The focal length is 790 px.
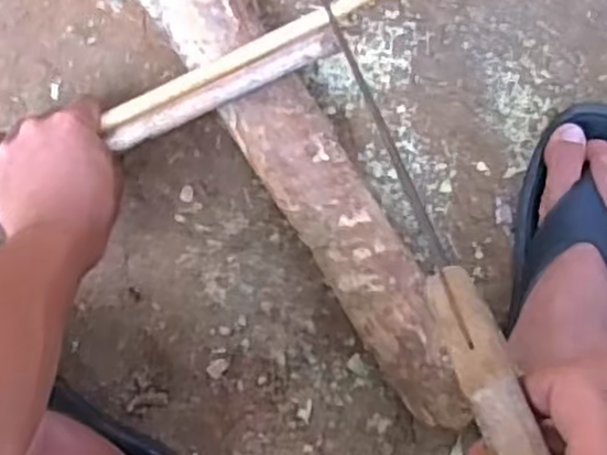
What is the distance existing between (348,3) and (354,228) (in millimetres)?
161

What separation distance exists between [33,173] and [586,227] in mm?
383

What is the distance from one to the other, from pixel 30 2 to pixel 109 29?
0.065 metres

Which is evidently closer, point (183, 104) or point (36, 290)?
point (36, 290)

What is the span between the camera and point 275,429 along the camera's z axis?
678mm

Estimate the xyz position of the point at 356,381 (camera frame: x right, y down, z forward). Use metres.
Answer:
(0.046, 0.128, 0.663)

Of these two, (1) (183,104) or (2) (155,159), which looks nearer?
(1) (183,104)

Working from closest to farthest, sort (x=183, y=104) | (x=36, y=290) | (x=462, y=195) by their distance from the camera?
(x=36, y=290) → (x=183, y=104) → (x=462, y=195)

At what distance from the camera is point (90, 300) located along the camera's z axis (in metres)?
0.682

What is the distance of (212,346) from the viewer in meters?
0.684

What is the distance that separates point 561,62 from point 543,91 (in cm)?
2.7

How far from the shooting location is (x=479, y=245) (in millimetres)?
643

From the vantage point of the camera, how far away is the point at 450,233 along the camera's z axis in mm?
647

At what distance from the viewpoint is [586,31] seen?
59.3cm

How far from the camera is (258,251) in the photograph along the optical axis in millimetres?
665

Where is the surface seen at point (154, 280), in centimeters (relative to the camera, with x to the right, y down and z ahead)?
(-11.8, 4.3, 68.2)

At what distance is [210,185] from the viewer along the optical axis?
2.174 feet

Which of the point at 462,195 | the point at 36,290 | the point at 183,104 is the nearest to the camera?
the point at 36,290

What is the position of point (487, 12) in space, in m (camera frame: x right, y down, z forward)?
(0.142, -0.166, 0.596)

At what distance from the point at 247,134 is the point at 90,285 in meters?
0.193

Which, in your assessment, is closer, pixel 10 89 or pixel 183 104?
pixel 183 104

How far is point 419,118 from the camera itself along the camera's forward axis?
630 mm

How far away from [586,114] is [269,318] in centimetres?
30.6
